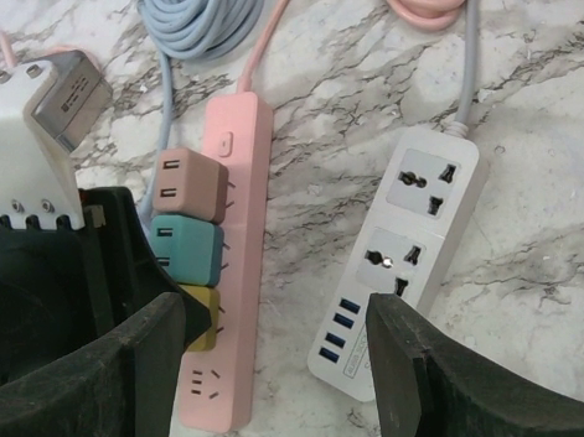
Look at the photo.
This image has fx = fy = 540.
**Were the wrist camera rolled upside down about its lens axis, would the pink strip at pixel 226,372 show up to the left or right of the white power strip at pixel 404,248?
A. left B. right**
B

**Treating the picture as a map oriented with north at the top, which is further south: the pink strip at pixel 226,372 or the white power strip at pixel 404,248?
A. the pink strip B. the white power strip**
A

**Starting above the white power strip at pixel 404,248, does the gripper need to move right in the image to reach the pink strip at pixel 226,372?
A. no B. yes**
A

